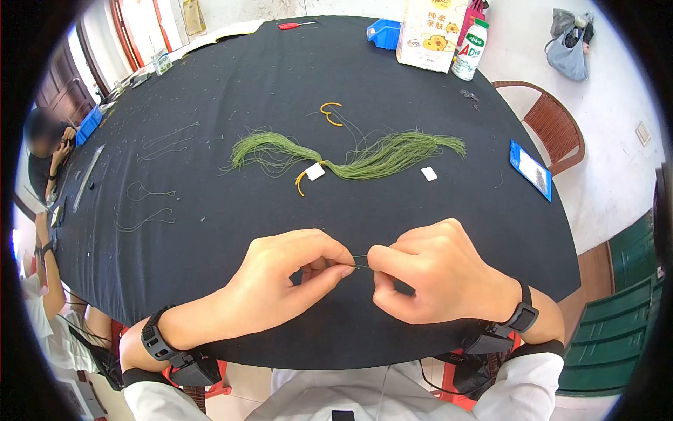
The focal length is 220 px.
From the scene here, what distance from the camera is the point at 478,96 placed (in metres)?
0.391

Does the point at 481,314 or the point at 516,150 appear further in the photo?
the point at 516,150

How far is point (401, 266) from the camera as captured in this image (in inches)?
5.28

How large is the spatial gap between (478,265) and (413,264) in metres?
0.062

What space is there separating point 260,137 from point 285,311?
0.250 metres

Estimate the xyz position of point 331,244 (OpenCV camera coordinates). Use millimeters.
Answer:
(-8, 21, 159)

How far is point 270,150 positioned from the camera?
0.282m

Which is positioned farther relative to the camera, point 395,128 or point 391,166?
point 395,128

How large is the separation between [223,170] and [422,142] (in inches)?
11.76

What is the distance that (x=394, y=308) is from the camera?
146mm

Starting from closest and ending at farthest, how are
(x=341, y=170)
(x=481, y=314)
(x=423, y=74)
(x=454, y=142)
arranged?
(x=481, y=314) < (x=341, y=170) < (x=454, y=142) < (x=423, y=74)

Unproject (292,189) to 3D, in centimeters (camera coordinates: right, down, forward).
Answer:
(-6.2, -3.3, 25.9)

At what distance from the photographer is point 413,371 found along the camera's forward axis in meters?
0.343

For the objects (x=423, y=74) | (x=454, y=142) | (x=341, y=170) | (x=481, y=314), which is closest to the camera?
(x=481, y=314)

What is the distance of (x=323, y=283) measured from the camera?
0.517ft

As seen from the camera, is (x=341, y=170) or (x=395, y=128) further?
(x=395, y=128)

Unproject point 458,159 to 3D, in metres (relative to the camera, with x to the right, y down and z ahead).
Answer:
(0.184, -0.092, 0.299)

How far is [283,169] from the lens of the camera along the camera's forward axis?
26.9 centimetres

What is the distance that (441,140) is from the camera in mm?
311

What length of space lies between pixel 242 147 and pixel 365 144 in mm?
180

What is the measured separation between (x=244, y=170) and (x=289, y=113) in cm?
12.8

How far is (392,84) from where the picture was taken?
1.222 ft

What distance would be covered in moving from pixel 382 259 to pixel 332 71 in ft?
1.367
